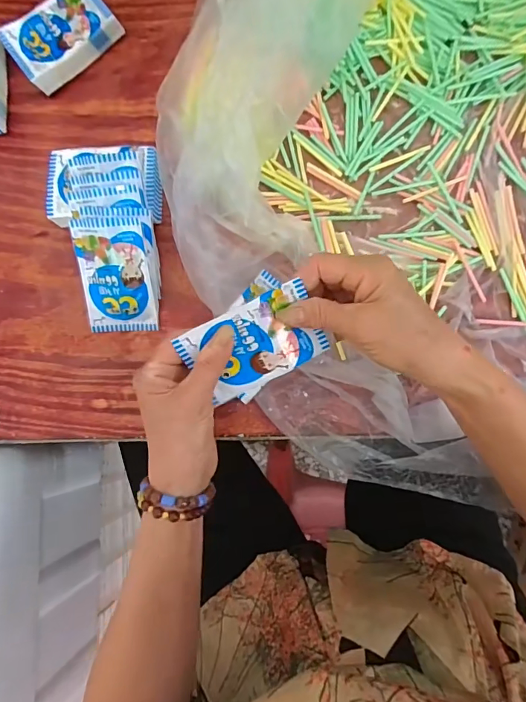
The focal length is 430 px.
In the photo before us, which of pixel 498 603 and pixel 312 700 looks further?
pixel 498 603

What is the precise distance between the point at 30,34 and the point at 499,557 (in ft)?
2.369

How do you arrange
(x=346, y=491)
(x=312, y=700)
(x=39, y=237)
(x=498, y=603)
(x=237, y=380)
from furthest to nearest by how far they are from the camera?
(x=346, y=491), (x=39, y=237), (x=498, y=603), (x=237, y=380), (x=312, y=700)

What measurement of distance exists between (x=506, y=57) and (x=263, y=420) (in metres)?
0.402

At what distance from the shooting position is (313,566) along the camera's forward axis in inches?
16.71

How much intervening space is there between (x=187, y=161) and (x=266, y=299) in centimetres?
14.1

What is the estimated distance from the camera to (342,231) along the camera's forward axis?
407 millimetres

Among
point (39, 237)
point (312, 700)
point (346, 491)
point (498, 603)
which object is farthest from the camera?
point (346, 491)

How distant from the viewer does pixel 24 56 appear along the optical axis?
443mm

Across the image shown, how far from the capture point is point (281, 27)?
1.117ft

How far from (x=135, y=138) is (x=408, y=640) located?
524 millimetres

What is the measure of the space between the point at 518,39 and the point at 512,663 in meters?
0.545

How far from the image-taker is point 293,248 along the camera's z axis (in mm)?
380

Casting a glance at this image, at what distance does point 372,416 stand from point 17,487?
0.363 m

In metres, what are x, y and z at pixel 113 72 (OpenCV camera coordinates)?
(-0.156, -0.289, 0.456)

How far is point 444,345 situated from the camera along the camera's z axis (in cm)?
27.5

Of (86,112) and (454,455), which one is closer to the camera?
(454,455)

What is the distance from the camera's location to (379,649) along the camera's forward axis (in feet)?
1.101

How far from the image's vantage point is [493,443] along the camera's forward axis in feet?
0.947

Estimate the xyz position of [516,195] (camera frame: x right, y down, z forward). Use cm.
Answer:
(22.9, -14.0, 39.6)

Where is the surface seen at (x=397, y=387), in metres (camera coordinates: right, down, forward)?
(0.113, 0.031, 0.361)

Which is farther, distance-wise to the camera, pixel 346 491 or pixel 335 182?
pixel 346 491

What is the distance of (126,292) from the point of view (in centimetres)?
40.2
